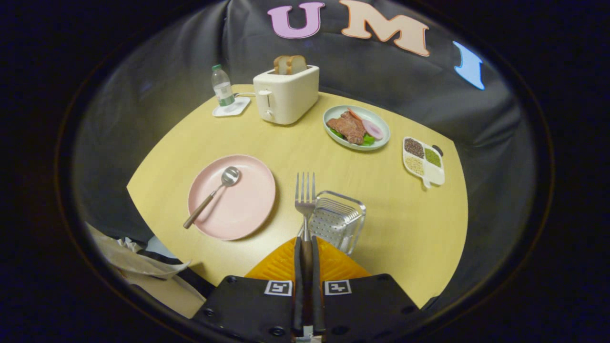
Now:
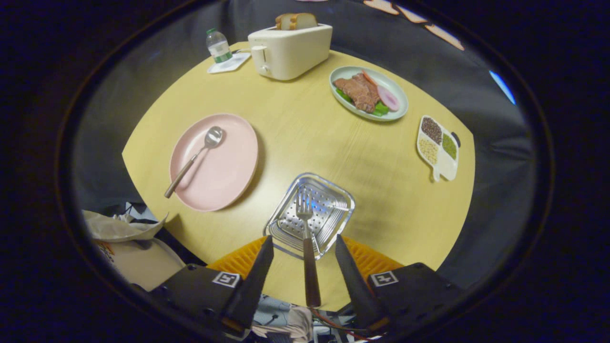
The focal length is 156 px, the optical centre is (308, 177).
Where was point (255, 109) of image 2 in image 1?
[264, 151]
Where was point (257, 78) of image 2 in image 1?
[260, 123]
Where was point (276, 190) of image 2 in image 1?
[293, 220]
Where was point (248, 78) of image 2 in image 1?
[252, 123]
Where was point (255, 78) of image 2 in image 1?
[259, 123]
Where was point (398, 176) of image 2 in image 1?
[394, 192]
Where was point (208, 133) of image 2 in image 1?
[225, 173]
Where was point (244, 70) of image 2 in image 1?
[247, 115]
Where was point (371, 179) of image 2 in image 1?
[372, 199]
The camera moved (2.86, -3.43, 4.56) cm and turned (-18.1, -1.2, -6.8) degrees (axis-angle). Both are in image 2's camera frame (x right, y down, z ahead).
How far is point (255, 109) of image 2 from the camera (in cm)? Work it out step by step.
In image 1: (264, 151)
Lens distortion: too large to triangulate
Depth ≈ 29.8 cm
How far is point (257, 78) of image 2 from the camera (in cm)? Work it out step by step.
In image 1: (260, 123)
Lens distortion: too large to triangulate
Depth ≈ 31.7 cm
